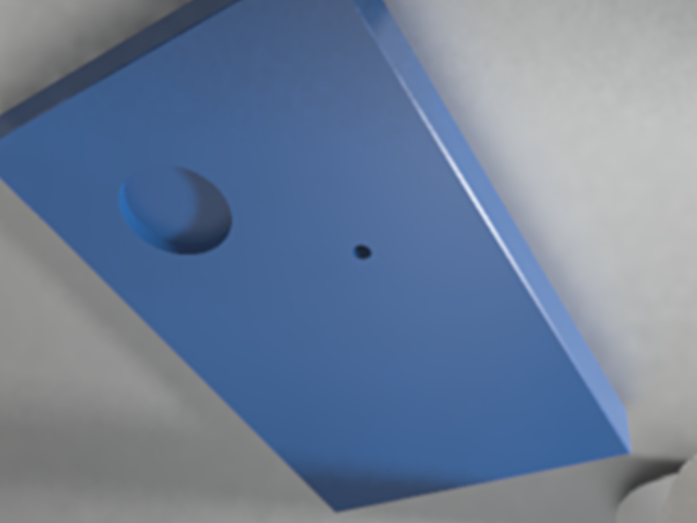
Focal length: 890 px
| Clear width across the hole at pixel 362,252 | 5 millimetres |
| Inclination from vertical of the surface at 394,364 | 90° |
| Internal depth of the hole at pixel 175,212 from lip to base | 5 millimetres |
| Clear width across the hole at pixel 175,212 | 31 millimetres |
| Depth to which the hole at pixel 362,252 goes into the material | 4 millimetres |
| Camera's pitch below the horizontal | 47° |
